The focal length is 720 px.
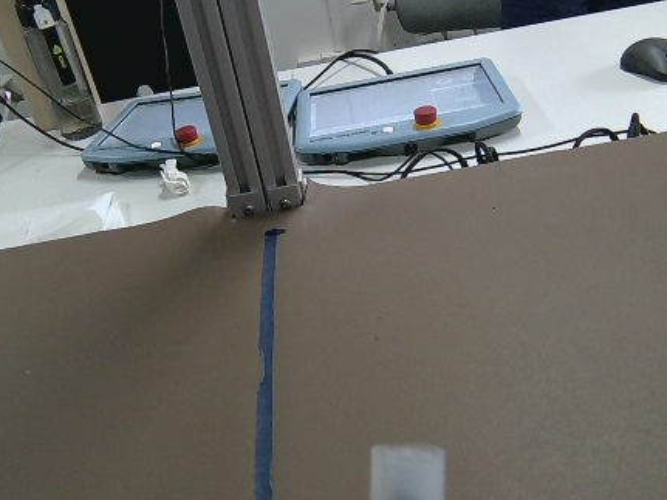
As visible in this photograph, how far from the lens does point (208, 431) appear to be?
0.43 m

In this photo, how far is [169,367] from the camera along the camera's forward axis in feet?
1.59

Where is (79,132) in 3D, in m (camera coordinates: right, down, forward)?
(-0.411, -0.191, 1.162)

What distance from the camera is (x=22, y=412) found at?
473mm

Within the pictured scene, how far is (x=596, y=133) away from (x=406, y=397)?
459 millimetres

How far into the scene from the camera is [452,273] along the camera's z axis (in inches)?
20.44

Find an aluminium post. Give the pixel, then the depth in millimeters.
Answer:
[228, 33], 542 millimeters

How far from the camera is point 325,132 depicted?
94.9 centimetres

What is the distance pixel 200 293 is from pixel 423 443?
0.761 feet

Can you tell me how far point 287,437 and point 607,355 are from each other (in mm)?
195

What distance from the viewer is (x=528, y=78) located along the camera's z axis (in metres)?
1.07

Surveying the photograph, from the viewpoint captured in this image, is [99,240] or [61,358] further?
[99,240]

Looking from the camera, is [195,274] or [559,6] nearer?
[195,274]

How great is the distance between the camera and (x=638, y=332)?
1.433 ft

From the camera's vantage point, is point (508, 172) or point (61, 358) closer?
point (61, 358)

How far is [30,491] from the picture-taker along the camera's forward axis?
414mm

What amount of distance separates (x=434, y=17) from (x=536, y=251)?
186.1cm

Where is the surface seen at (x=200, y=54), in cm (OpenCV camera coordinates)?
(-10.2, -15.0, 54.9)
